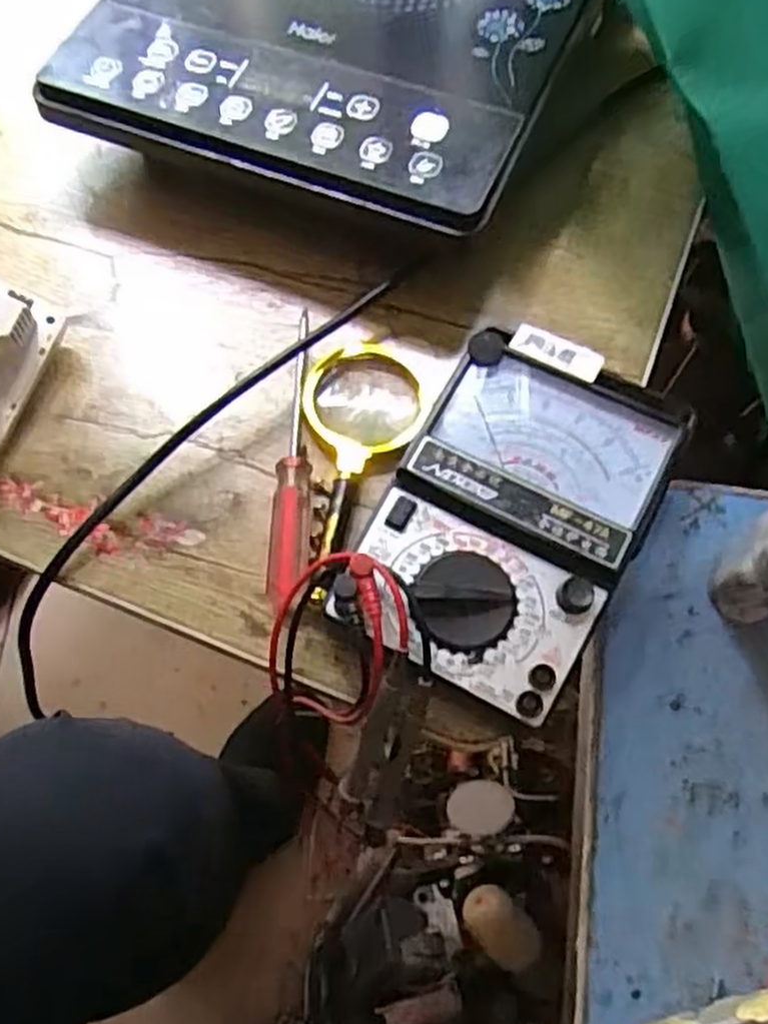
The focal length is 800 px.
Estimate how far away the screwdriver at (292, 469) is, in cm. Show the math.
Edges: (302, 353), (278, 613)
True span parallel to the image plane ≈ 13.7 cm
Apparent span = √((302 - 278)² + (613 - 353)²) = 261 px
Distance from the camera = focal length × true span / apparent span = 800 × 13.7 / 261 = 42.0 cm
